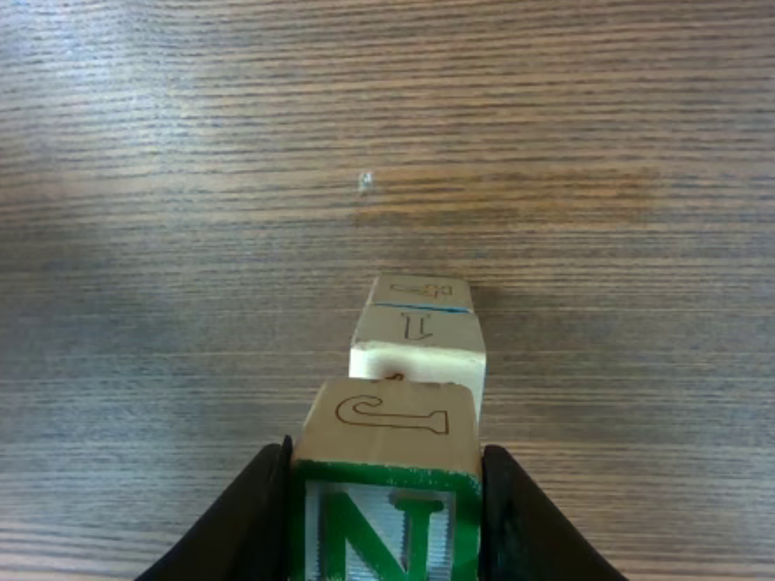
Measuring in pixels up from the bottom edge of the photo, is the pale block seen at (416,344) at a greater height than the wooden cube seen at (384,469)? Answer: yes
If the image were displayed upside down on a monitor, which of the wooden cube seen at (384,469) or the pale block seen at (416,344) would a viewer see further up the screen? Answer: the wooden cube
